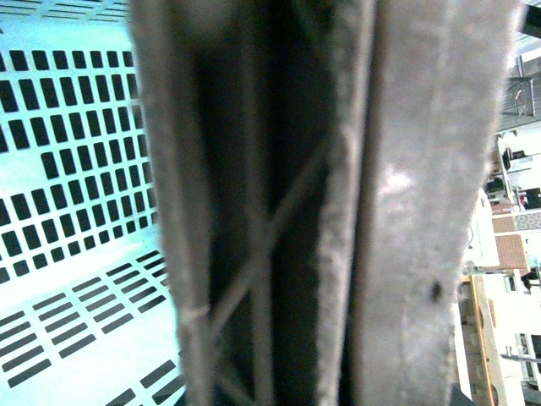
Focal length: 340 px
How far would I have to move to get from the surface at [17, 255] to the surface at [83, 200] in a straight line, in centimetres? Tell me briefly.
As the crow flies, the surface at [17, 255] to the surface at [83, 200] is 6.2cm.
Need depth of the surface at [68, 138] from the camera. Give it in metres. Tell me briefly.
In camera coordinates, the surface at [68, 138] has a depth of 0.256m.
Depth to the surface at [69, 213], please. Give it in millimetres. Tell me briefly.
The camera is separated from the surface at [69, 213] by 274mm.
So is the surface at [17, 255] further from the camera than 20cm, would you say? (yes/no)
yes
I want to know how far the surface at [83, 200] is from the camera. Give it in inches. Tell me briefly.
In this image, the depth of the surface at [83, 200] is roughly 11.0in.
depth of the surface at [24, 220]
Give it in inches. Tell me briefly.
The range from the camera to the surface at [24, 220] is 9.8in.
